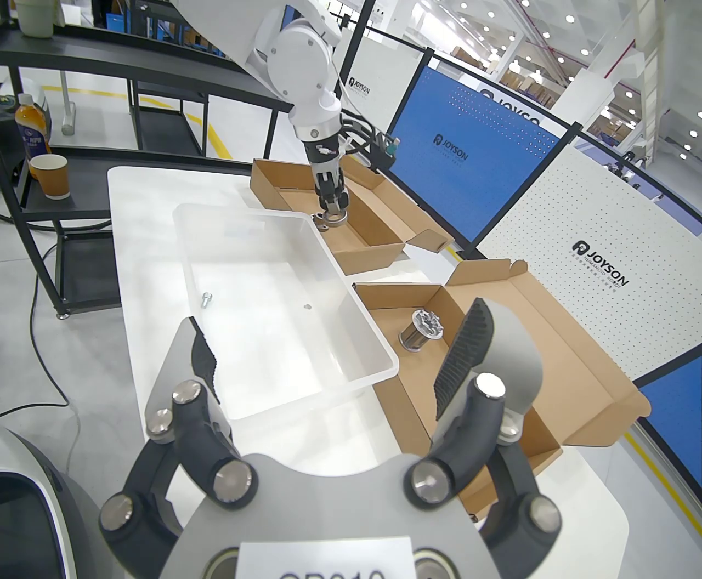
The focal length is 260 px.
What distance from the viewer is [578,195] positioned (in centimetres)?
160.7

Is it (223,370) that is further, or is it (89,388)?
(89,388)

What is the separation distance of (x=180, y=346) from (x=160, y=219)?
1.383 ft

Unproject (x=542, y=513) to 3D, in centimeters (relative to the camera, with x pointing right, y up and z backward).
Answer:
(4.8, -5.5, -6.1)

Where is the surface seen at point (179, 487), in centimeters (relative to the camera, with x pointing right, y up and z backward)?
(-14.1, -17.1, -22.0)

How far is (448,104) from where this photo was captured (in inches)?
82.89

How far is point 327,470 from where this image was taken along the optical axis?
281 mm

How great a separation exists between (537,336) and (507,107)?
6.832 feet

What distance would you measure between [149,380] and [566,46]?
6.220m

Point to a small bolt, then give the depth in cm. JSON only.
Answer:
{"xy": [205, 299], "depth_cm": 35.6}

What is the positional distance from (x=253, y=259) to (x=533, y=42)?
20.060 feet

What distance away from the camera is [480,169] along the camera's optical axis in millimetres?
2012

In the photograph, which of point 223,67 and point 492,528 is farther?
point 223,67

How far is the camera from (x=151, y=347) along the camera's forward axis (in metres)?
0.289

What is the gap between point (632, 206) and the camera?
142.0cm

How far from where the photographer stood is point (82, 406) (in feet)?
2.341

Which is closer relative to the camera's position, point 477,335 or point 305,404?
point 477,335

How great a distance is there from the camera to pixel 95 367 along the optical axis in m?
0.793

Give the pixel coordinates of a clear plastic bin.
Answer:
(378, 334)
